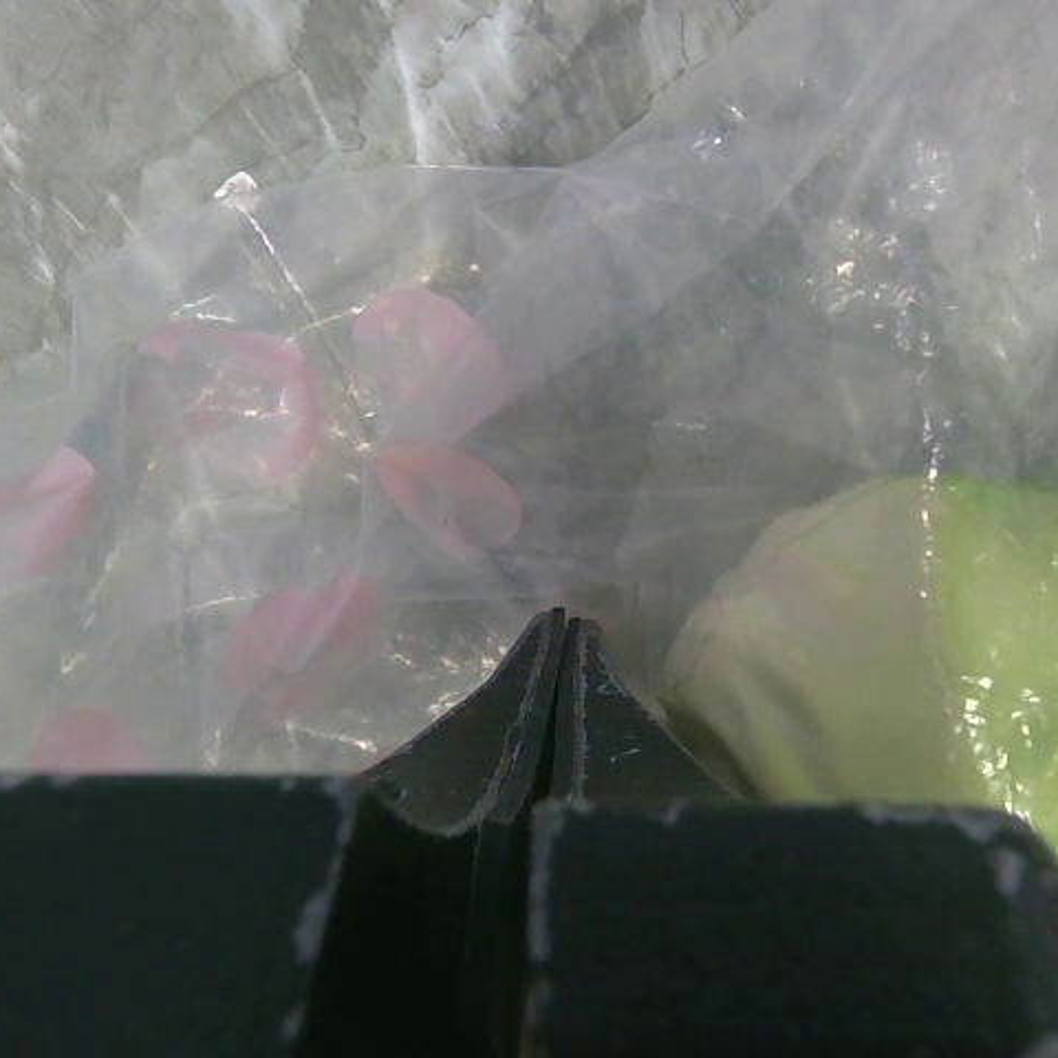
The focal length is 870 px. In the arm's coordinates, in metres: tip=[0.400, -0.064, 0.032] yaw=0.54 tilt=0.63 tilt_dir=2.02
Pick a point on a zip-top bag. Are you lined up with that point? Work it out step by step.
Zip-top bag: at (781, 267)
Going straight down, the gripper lands at: (567, 605)
Offset right in the image ≈ 0.038 m
Offset up in the image ≈ 0.063 m
Image right, in the arm's axes = (cos(yaw), sin(yaw)) = (cos(0.54), sin(0.54)) = (0.858, 0.514)
Image up, in the arm's axes = (-sin(yaw), cos(yaw)) = (-0.514, 0.858)
Move = offset right · image right + offset up · image up = 0.038 · (0.858, 0.514) + 0.063 · (-0.514, 0.858) = (0.000, 0.074) m
Target = tip + move = (0.400, -0.064) + (0.000, 0.074) = (0.400, 0.010) m
Distance to move = √(0.000² + 0.074²) = 0.074 m
Lined up (within 0.02 m)? 0.074 ≥ 0.02, so no
